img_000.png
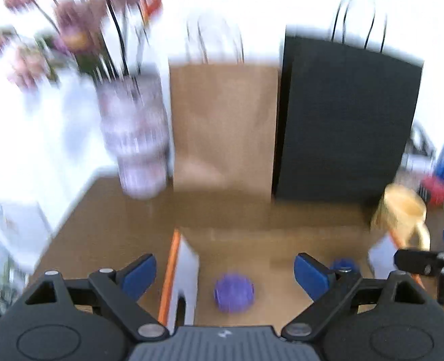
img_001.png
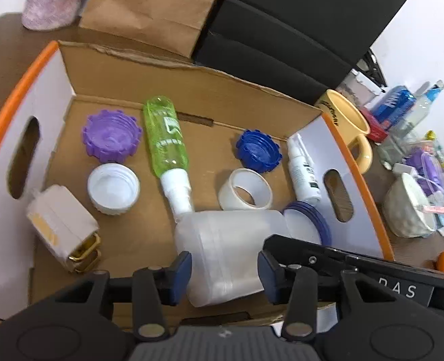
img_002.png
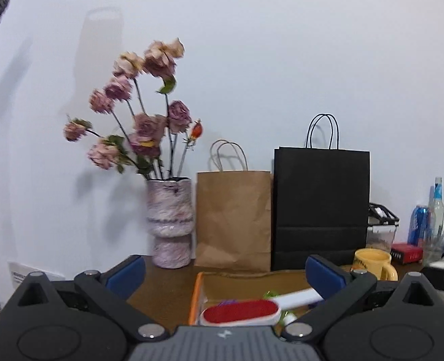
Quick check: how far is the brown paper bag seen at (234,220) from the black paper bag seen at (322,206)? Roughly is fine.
9 in.
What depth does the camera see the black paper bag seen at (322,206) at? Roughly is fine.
24 in.
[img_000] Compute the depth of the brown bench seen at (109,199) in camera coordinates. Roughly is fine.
20 in.
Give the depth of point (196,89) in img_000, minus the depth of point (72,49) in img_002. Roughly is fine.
-13 in.
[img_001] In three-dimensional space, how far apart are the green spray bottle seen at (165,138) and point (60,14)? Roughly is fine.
13 in.
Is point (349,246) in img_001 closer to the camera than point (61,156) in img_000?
Yes.
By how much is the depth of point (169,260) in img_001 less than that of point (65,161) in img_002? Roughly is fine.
24 in.
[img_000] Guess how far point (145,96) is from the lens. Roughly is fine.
16 in.
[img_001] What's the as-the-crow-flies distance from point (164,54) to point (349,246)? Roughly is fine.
15 in.
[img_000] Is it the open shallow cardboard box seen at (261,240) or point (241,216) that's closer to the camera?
The open shallow cardboard box seen at (261,240).
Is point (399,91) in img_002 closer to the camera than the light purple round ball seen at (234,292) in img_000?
No.
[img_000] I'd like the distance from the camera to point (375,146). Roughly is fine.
16 in.
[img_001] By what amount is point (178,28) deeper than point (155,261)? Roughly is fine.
6 in.
